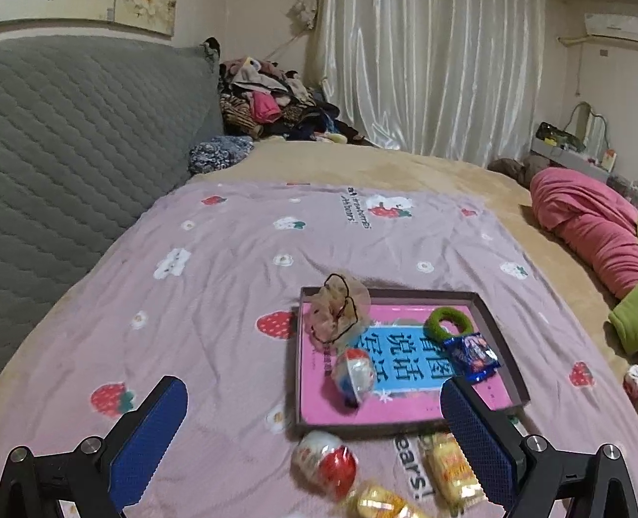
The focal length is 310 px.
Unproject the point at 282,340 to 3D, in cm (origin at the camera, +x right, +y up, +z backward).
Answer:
(-5.1, -11.2, -41.1)

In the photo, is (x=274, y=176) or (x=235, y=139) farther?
(x=235, y=139)

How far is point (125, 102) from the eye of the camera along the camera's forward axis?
676 mm

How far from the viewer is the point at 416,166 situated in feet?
4.192

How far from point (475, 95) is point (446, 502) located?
2.955 meters

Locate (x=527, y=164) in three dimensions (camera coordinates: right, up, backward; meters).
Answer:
(1.121, 0.545, -1.321)

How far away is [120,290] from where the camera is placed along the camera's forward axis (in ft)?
1.474

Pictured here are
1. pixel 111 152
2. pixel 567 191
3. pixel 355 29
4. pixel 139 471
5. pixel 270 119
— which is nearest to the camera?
pixel 139 471

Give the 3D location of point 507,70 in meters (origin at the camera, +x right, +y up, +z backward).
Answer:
(1.744, 1.832, -2.061)

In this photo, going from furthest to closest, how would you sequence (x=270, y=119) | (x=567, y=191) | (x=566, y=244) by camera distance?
(x=270, y=119) → (x=566, y=244) → (x=567, y=191)

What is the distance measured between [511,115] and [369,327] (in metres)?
3.016

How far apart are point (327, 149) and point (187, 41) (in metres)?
1.135

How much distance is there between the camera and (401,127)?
7.675 ft

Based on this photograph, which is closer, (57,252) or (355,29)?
(57,252)

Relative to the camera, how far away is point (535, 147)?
235.2 centimetres

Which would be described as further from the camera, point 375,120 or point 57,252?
point 375,120

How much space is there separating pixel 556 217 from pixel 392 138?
1.729m

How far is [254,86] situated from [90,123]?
127.8 cm

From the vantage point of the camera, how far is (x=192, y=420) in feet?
0.941

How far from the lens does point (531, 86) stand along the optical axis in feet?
6.968

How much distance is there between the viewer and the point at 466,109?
229.6 cm

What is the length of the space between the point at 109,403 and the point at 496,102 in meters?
3.222

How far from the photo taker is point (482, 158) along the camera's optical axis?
2547 millimetres
